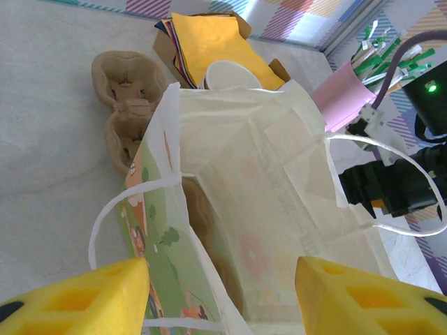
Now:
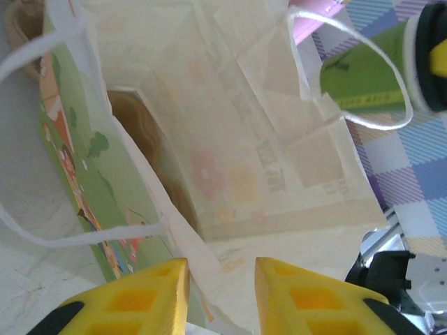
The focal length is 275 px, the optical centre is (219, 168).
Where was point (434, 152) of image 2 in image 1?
out of view
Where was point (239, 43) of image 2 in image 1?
[285, 153]
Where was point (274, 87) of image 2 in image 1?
[315, 192]
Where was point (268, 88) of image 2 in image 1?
[310, 191]
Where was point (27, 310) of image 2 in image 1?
out of view
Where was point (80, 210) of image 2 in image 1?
hidden
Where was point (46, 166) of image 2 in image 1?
[117, 238]
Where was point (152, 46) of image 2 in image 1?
[213, 147]
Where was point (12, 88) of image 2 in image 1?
[101, 173]
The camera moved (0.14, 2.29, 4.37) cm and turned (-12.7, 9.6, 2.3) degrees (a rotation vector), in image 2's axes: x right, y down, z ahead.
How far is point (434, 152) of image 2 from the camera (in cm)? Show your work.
Match in image 1: out of view, so can't triangulate
Depth: about 60.9 cm
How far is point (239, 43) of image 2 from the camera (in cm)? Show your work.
Match in image 1: (285, 153)
Lens distortion: small
Corrected for the turn = (285, 153) rotated by (12.7, -9.6, -2.3) degrees = (237, 89)
Disparity in y = 89 - 43 = 46 px
Pixels from centre = 89 - 168 = -79 px
Depth = (focal length * move down - pixels from centre * move ahead) / disparity = (275 * 2.29 - (-79) * 4.37) / 46 = (629.75 - (-345.23)) / 46 = 974.98 / 46 = 21.2 cm
